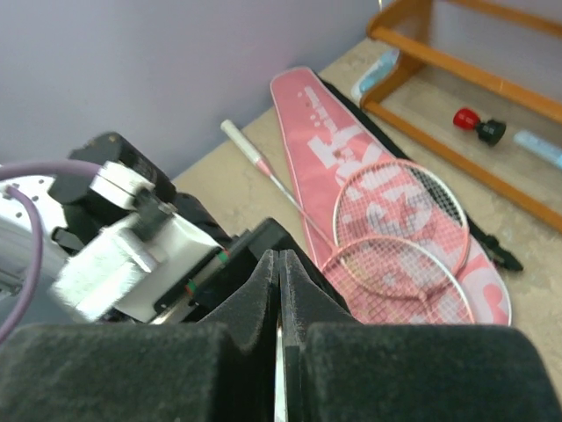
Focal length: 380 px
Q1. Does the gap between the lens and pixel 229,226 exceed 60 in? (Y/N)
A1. N

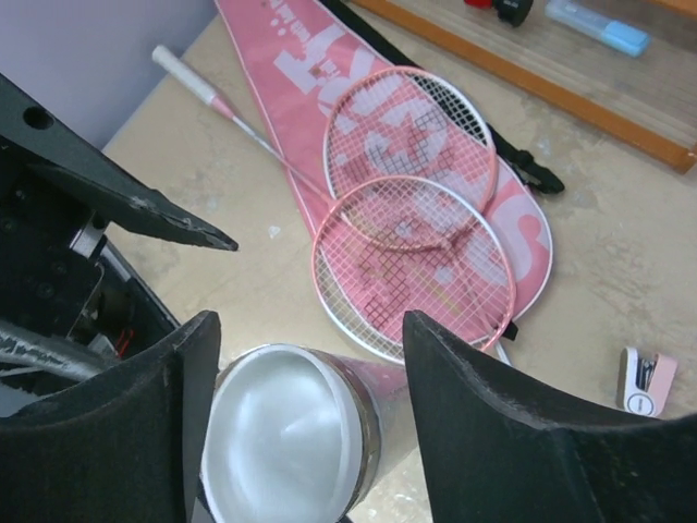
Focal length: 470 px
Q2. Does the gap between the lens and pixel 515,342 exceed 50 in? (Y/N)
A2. N

